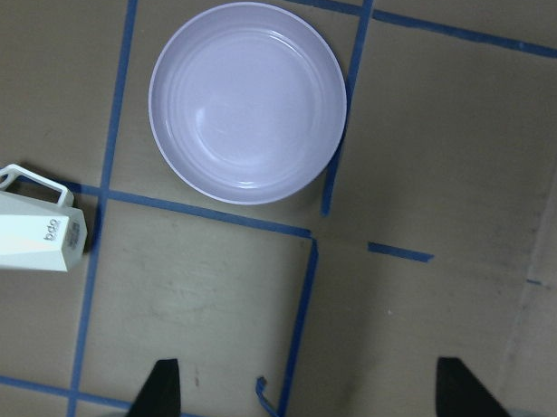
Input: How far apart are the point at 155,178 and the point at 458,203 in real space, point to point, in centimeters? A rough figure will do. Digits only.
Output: 33
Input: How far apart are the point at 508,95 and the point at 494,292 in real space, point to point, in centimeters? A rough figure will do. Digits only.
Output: 22
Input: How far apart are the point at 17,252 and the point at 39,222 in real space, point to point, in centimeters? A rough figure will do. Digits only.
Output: 3
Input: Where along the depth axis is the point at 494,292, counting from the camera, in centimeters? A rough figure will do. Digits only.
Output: 47
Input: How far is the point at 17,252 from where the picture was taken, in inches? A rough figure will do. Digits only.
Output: 16
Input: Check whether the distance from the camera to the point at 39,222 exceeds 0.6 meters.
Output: no
